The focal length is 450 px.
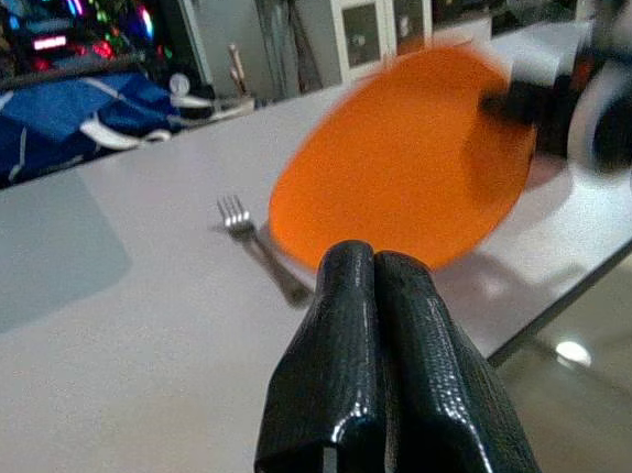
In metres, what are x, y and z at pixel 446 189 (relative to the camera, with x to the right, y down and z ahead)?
(0.097, -0.035, 0.329)

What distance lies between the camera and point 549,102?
26.9cm

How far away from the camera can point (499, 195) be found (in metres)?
0.295

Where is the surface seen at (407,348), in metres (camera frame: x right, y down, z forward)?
(0.014, 0.016, 0.065)

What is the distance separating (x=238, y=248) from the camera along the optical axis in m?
0.401

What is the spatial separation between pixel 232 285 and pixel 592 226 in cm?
28.7

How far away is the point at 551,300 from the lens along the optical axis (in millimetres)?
279

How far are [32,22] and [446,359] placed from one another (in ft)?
4.483

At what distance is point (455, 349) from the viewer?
64mm

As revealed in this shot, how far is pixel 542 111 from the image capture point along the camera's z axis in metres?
0.274

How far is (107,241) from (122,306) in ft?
0.457

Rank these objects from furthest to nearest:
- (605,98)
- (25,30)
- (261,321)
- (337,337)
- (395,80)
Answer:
(25,30) > (395,80) > (261,321) > (605,98) > (337,337)

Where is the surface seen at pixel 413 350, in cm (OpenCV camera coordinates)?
(1.4, 1.7, 6.4)

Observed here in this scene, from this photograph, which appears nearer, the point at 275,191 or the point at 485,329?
the point at 485,329

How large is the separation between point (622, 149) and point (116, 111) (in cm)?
85.7

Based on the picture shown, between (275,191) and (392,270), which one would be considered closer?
(392,270)

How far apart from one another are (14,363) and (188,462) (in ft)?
0.569

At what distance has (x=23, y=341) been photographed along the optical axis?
0.335 m

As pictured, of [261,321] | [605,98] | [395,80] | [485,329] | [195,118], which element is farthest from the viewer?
[195,118]

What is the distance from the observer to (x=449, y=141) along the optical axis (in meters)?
0.340

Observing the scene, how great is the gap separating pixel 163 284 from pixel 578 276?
0.314 meters

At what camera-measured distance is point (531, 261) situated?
31.5 cm
